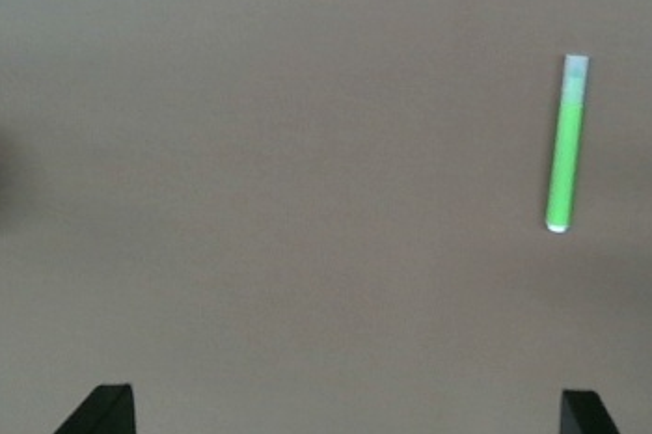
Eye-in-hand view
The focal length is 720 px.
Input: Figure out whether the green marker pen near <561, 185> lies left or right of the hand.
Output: Right
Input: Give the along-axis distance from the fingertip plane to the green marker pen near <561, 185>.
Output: ~14.4 inches
